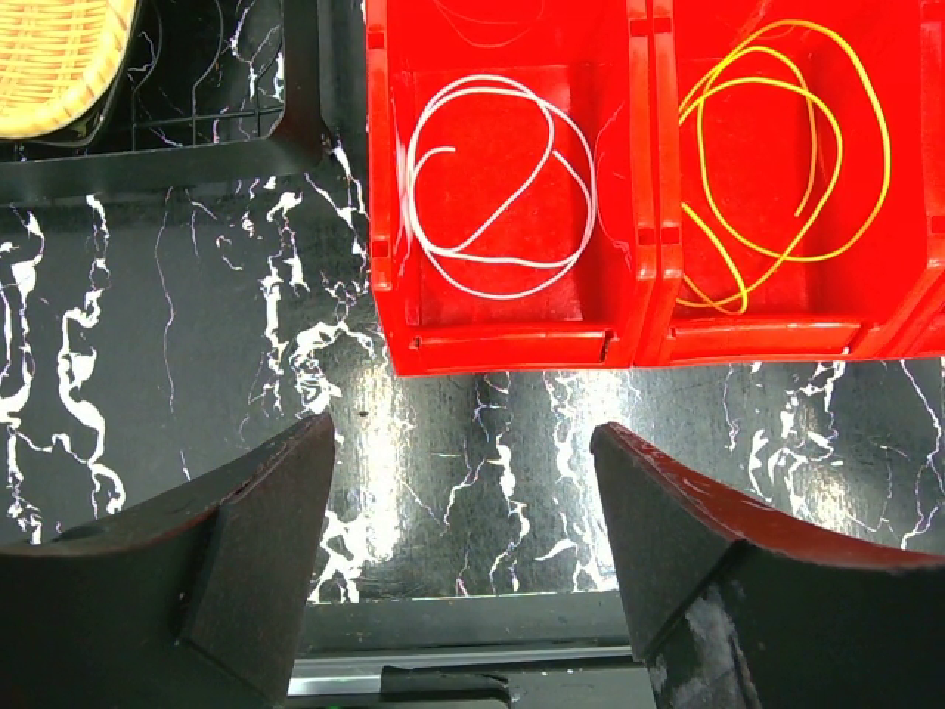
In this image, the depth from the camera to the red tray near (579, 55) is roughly 30.3 cm.
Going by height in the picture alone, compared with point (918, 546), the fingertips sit higher.
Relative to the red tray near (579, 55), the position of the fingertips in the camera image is lower.
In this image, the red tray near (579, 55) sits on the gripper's right.
